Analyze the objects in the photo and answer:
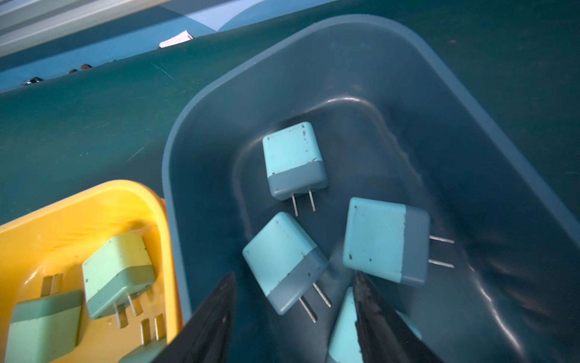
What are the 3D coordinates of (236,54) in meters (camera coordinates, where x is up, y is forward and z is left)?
(0.120, 0.223, 0.058)

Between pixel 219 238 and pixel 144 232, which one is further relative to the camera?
pixel 144 232

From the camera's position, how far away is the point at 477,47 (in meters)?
0.161

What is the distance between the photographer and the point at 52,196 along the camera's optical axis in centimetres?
23.1

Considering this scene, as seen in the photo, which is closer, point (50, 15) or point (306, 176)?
point (306, 176)

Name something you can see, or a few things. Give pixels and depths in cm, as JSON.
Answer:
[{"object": "grey-blue bin", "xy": [423, 94], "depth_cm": 11.5}]

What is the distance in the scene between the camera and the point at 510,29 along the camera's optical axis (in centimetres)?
15.8

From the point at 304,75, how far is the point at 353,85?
4.1 centimetres

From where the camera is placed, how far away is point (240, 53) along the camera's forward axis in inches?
8.73

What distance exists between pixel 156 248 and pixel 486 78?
298 mm

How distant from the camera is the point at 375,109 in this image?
0.163 meters

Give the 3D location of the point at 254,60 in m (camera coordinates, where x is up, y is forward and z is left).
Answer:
(0.069, 0.135, 0.023)

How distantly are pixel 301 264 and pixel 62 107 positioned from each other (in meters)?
0.368

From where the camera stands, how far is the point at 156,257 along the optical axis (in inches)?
6.98

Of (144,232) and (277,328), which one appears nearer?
(277,328)

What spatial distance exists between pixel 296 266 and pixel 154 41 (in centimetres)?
31.0

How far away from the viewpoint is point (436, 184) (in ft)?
0.443

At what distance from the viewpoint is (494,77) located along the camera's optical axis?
152 mm
